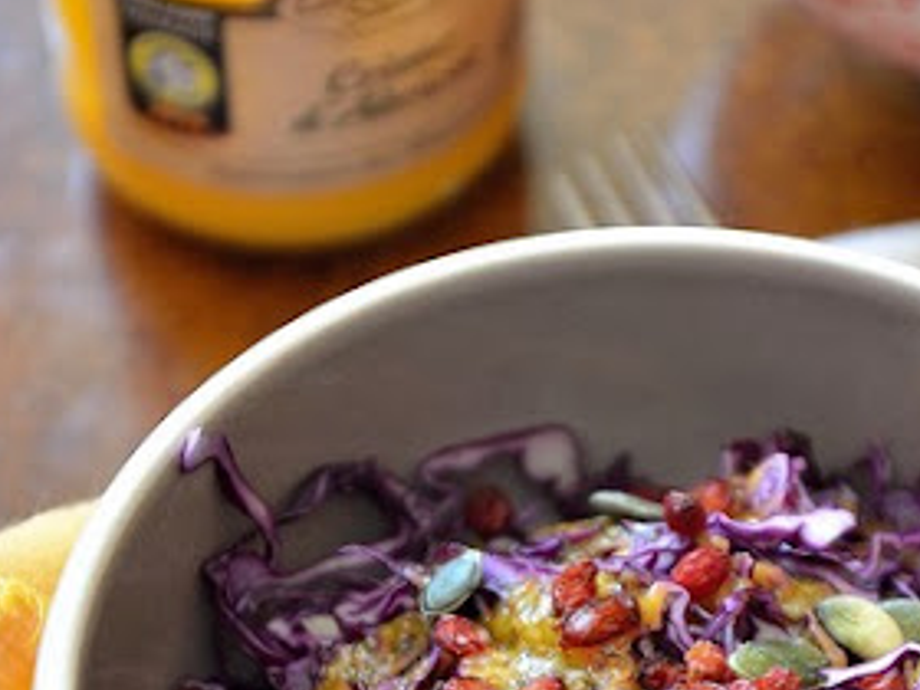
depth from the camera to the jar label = 22.7 inches
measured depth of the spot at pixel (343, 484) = 20.6 inches
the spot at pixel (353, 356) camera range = 20.1 inches
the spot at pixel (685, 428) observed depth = 21.3 inches
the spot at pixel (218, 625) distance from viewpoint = 20.1 inches
